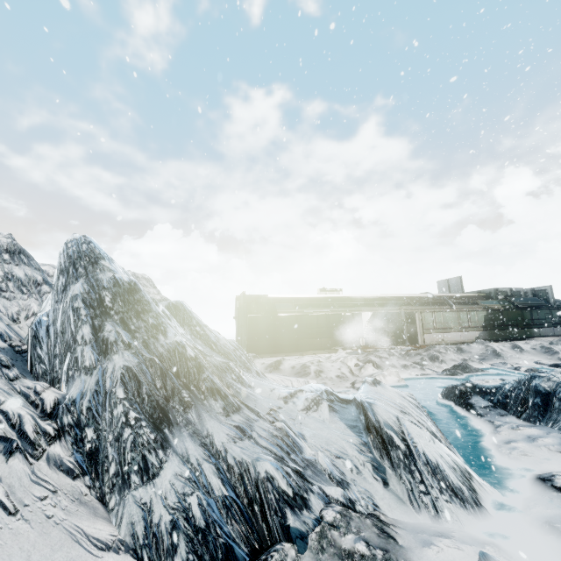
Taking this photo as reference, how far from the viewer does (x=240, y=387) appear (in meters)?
6.55

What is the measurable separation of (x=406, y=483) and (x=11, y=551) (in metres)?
4.95

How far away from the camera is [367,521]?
3.66 metres

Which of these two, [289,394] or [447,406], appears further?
[447,406]

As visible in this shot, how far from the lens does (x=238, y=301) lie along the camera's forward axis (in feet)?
83.0

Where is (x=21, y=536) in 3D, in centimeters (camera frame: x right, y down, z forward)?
(-249, 247, 270)

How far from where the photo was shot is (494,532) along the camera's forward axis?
4.02 metres

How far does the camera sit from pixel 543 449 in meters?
6.01

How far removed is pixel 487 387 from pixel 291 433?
8.14m

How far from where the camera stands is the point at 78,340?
17.2 feet

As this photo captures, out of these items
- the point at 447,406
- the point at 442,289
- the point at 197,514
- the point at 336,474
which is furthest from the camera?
the point at 442,289

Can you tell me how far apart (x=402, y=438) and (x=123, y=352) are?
5138mm

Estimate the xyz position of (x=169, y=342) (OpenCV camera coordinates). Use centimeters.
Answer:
(-219, 122, 554)

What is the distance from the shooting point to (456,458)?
16.2 ft

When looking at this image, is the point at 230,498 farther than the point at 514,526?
No

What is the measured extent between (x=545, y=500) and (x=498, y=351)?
1867 cm

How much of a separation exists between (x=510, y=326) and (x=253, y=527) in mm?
30311

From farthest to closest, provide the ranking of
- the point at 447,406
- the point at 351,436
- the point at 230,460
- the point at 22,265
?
the point at 447,406 → the point at 22,265 → the point at 351,436 → the point at 230,460

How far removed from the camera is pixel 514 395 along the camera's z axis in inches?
336

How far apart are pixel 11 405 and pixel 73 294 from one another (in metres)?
2.66

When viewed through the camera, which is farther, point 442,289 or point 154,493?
point 442,289

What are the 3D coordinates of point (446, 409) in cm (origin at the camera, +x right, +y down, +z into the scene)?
(591, 460, 998)

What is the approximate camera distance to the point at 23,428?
360cm
